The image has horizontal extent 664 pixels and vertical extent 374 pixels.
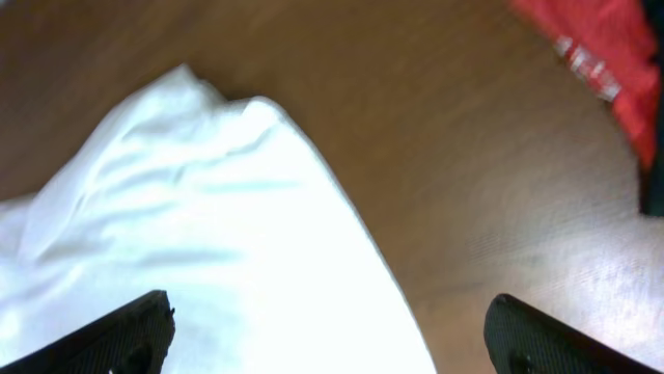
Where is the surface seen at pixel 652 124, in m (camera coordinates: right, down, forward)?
(0.222, -0.042, 0.229)

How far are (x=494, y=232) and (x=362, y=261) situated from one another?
110mm

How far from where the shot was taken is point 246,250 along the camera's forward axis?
30.7 centimetres

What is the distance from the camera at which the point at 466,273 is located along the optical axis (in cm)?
28.1

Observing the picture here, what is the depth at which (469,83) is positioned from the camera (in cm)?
25.2

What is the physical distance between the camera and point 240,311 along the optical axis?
0.320 meters

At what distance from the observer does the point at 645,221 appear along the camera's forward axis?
0.826ft

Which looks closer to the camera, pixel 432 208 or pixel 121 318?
pixel 121 318

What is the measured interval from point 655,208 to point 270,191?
0.291 meters

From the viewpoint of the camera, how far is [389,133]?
268 millimetres

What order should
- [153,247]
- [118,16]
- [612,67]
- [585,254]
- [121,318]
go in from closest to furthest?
[121,318], [612,67], [585,254], [118,16], [153,247]

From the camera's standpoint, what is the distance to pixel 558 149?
0.252 m

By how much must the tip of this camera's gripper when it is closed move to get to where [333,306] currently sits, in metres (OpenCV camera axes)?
(0.004, 0.075, 0.210)

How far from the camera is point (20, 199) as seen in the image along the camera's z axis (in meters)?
0.338

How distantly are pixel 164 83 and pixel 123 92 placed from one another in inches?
1.64

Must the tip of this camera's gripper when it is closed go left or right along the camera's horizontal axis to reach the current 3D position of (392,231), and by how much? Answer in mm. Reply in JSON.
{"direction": "right", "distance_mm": 54}

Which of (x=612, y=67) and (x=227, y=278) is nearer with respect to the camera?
(x=612, y=67)

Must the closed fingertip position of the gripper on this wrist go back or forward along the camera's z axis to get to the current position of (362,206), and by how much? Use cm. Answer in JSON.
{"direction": "forward", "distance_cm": 18.8}

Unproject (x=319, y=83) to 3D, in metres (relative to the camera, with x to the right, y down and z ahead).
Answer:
(-0.008, -0.082, 0.270)

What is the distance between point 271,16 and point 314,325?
0.270 meters

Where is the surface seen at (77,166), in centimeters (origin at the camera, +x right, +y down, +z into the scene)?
(-23.9, -1.8, 31.7)

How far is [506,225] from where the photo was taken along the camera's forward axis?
268mm

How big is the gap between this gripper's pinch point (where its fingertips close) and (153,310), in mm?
46

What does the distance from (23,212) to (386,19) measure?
0.397 metres

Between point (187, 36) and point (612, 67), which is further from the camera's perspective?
point (187, 36)

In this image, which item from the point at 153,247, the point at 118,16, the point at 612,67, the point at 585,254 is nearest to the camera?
the point at 612,67

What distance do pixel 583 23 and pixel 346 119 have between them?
17.3 cm
